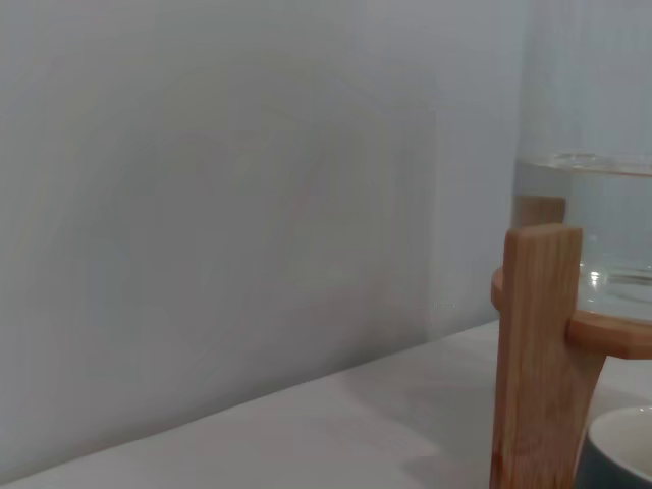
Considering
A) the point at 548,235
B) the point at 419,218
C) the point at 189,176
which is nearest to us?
the point at 548,235

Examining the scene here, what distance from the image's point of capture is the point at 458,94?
0.52 m

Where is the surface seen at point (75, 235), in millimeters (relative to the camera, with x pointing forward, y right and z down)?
(340, -132, -6)

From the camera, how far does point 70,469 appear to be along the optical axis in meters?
0.34

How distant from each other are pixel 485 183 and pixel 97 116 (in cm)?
35.7

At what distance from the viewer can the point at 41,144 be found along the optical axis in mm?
318

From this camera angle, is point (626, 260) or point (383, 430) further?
point (383, 430)

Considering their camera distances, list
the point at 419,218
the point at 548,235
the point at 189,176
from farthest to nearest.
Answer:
the point at 419,218 → the point at 189,176 → the point at 548,235

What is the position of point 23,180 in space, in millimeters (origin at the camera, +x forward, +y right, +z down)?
(317, -149, -34)

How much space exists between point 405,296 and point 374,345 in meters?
0.05

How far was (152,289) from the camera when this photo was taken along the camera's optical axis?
376 mm

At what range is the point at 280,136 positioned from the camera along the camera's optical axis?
16.27 inches

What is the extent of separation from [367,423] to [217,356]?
108mm

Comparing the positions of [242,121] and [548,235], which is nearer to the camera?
[548,235]

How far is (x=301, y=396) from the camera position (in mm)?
426

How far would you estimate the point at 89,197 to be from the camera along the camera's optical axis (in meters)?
0.34

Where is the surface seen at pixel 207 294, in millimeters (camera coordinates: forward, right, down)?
(401, -72, 31)

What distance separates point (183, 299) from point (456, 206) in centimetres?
26.8

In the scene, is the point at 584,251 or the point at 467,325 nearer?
the point at 584,251

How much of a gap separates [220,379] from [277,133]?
0.17 meters

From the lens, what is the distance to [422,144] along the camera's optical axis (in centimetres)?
50.4

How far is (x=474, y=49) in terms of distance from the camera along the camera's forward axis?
1.708 feet

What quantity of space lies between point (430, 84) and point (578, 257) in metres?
0.26
